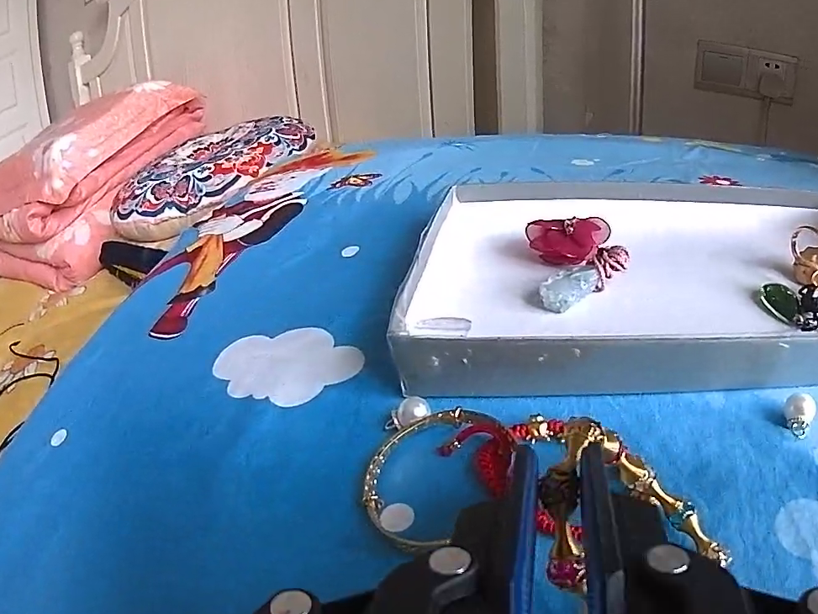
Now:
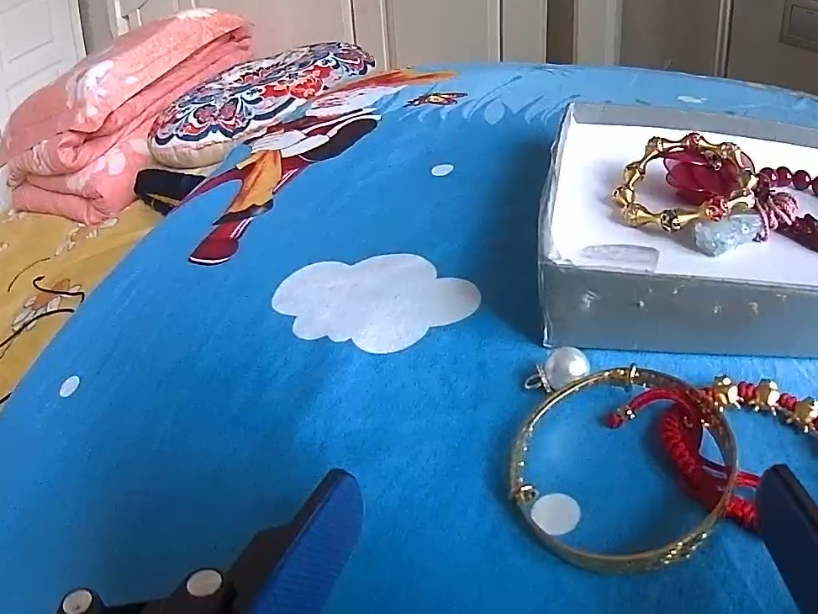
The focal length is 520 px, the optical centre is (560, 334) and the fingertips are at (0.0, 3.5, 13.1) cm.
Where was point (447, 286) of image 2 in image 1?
[340, 352]
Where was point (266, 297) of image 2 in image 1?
[207, 365]
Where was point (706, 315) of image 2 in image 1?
[534, 364]
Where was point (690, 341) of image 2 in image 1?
[520, 386]
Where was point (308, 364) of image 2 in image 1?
[236, 416]
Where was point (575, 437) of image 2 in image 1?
[416, 463]
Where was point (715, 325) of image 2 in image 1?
[542, 372]
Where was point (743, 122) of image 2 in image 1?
[614, 186]
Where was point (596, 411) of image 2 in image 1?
[432, 444]
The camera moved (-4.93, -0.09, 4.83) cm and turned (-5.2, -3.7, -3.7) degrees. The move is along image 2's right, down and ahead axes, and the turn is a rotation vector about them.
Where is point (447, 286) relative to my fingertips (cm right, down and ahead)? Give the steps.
In image 1: (340, 352)
Lens distortion: too large to triangulate
Estimated depth ≈ 20.0 cm
Right of the camera = (x - centre x) × depth / focal length = (447 - 560) × 20.0 / 520 = -4.3 cm
Down from the camera = (y - centre y) × depth / focal length = (286 - 334) × 20.0 / 520 = -1.8 cm
Offset = (right, down, depth) - fingertips = (-4.3, -1.8, 20.0) - (0.0, 3.5, 13.1) = (-4.3, -5.3, 6.9) cm
Would the fingertips close on that exact spot? no
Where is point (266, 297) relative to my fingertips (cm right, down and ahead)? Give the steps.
In image 1: (207, 365)
Lens distortion: too large to triangulate
Estimated depth ≈ 19.5 cm
Right of the camera ≈ -12.5 cm
Down from the camera ≈ -1.6 cm
Offset = (right, down, depth) - fingertips = (-12.5, -1.6, 19.5) - (0.0, 3.5, 13.1) = (-12.5, -5.1, 6.4) cm
Would the fingertips close on that exact spot? no
